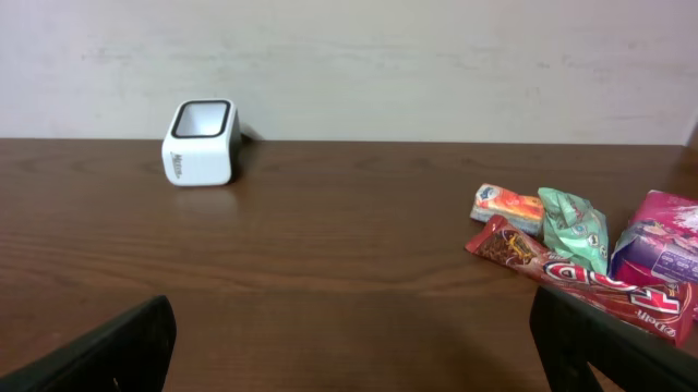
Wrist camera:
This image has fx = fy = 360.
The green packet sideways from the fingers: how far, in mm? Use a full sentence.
The sideways correction needed to align the end effector with the green packet is 219 mm to the right.

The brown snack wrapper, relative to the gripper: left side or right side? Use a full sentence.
Measured against the claw, the brown snack wrapper lies right.

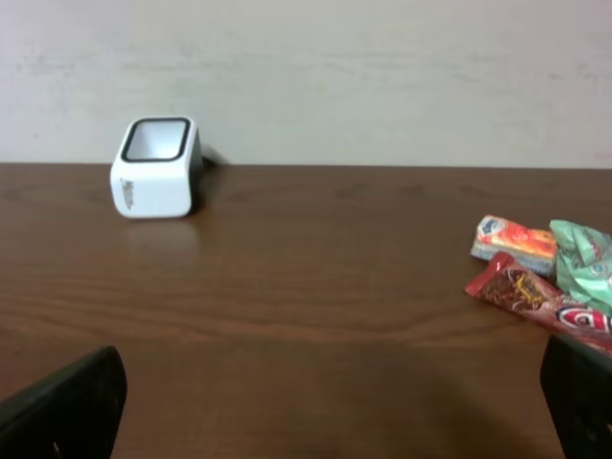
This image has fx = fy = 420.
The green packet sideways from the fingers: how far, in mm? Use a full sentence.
The sideways correction needed to align the end effector with the green packet is 218 mm to the right.

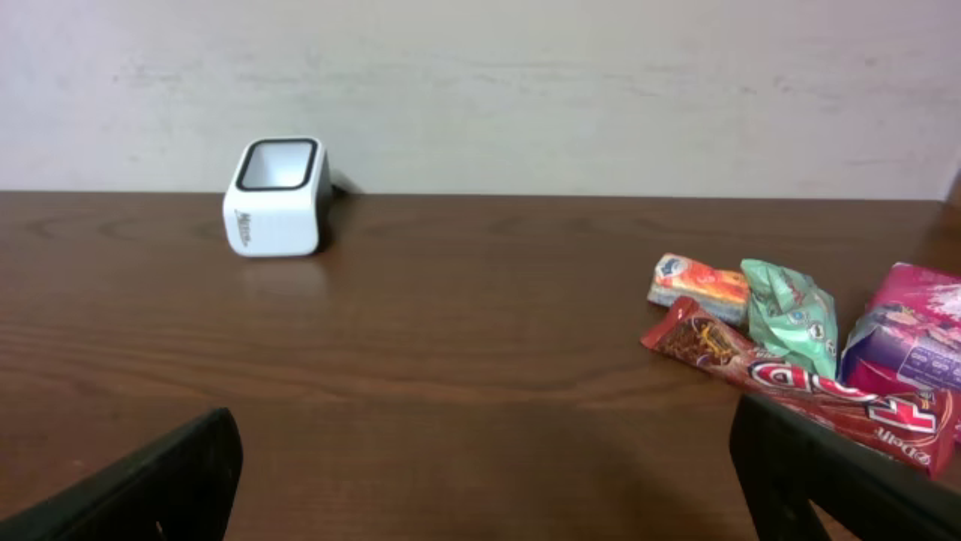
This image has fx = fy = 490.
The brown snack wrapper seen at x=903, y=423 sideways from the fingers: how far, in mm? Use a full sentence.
The sideways correction needed to align the end effector with the brown snack wrapper seen at x=903, y=423 is 231 mm to the right.

